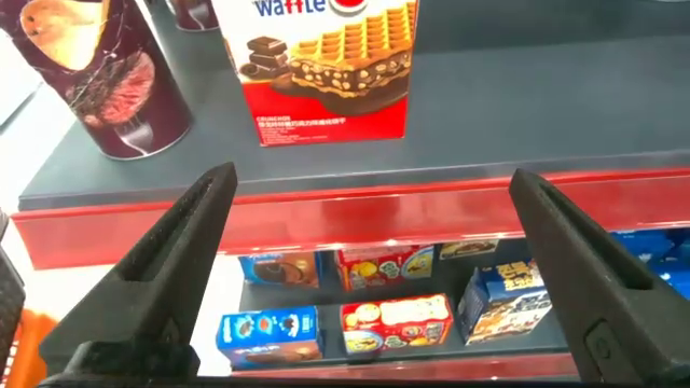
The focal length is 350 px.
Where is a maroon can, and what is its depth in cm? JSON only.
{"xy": [84, 41], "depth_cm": 17.9}
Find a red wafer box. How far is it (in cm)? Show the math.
Location: (394, 323)
Opposite edges: (343, 329), (452, 317)
Apparent size = sqrt((452 - 343)**2 + (329 - 317)**2) = 110 px
Actual size ~ 14.5 cm
Depth = focal length * actual size / apparent size = 350 * 14.5 / 110 = 46.1 cm
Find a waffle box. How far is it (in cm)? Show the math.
Location: (319, 52)
Opposite edges: (236, 72), (409, 72)
Apparent size = 409 - 236 = 173 px
Actual size ~ 9.6 cm
Depth = focal length * actual size / apparent size = 350 * 9.6 / 173 = 19.4 cm
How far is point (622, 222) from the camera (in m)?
0.218
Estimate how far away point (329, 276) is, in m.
0.577
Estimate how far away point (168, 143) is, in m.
0.241
